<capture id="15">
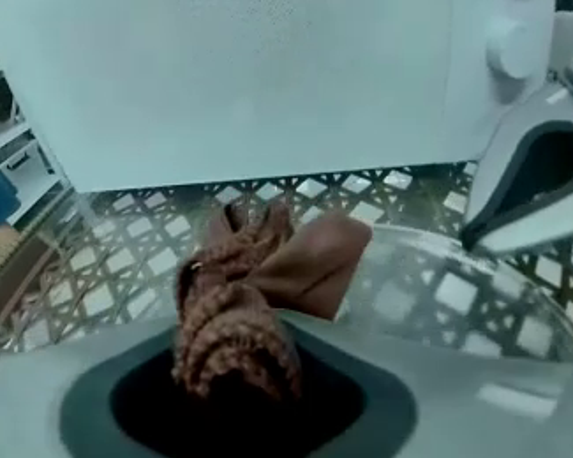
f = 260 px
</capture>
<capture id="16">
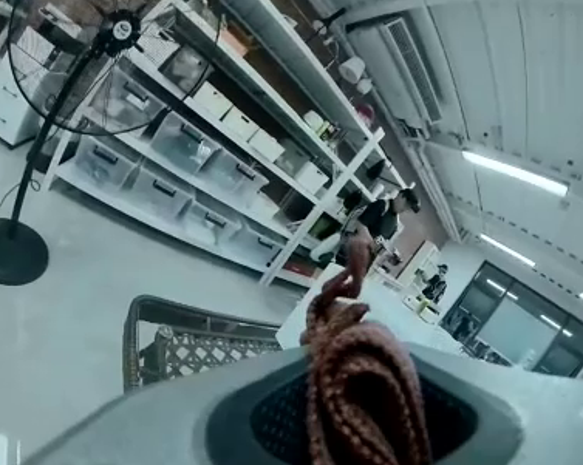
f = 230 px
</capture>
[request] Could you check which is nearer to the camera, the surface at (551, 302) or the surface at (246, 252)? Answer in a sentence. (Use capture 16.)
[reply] That would be the surface at (246, 252).
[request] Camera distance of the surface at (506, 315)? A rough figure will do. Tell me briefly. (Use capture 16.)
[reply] Maybe 150 inches.
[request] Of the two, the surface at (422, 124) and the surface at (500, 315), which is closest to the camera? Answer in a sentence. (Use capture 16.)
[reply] The surface at (422, 124) sits closer.
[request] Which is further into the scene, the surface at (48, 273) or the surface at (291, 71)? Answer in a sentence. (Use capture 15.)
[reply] It's the surface at (48, 273).
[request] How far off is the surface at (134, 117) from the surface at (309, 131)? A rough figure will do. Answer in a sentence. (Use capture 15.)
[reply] It comes to 5 inches.
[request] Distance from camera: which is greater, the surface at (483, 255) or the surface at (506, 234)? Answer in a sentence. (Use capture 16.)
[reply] The surface at (483, 255), it's more distant.
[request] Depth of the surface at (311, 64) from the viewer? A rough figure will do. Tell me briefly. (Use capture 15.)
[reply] Looks like 6 inches.
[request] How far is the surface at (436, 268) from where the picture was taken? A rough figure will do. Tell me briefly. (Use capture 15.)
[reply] Roughly 6 inches from the viewpoint.
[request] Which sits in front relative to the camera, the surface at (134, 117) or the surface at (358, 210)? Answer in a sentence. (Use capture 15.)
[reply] It's the surface at (134, 117).
